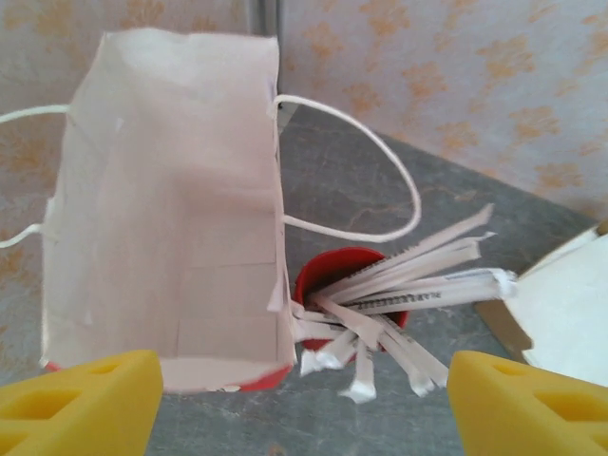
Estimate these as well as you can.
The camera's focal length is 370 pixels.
To be in line with the bag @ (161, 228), the fingertips should slide 5.5 inches left.
The forward distance from the fingertips along the gripper's axis to the bag is 10.1 inches.
